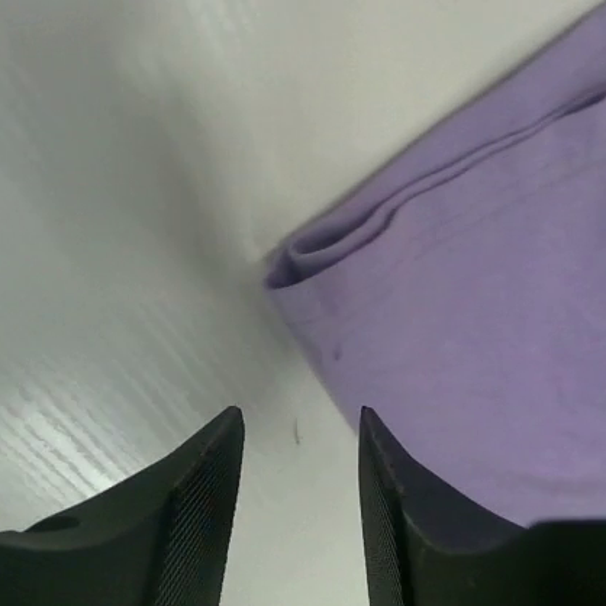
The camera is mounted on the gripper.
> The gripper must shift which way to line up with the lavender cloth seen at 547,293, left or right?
Confirmed: right.
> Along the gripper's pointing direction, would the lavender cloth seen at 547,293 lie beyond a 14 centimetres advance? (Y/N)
N.
